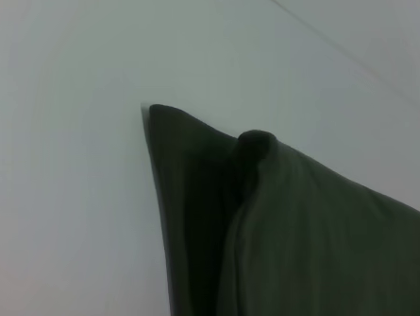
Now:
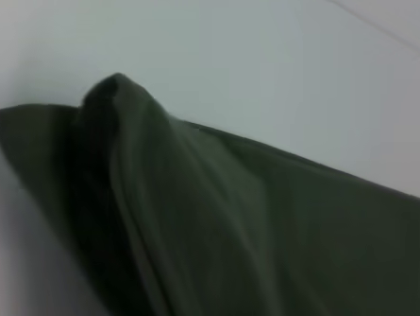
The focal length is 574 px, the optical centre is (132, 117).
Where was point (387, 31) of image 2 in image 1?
[344, 45]
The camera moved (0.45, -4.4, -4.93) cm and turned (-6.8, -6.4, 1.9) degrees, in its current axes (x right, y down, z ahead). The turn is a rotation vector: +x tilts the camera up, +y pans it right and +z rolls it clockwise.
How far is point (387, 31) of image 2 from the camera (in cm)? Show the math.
Same point in image 1: (344, 45)
Lens distortion: small
Corrected for the turn = (344, 45) rotated by (6.8, 6.4, -1.9) degrees = (423, -40)
Parallax in y = -40 - 31 = -71 px
Pixels from centre = -40 - 117 = -157 px
Depth = (focal length × move down - pixels from centre × move ahead) / parallax = (574 × (-4.4) - (-157) × (-4.93)) / (-71) = (-2525.6 - 774.01) / (-71) = -3299.61 / (-71) = 46.5 cm
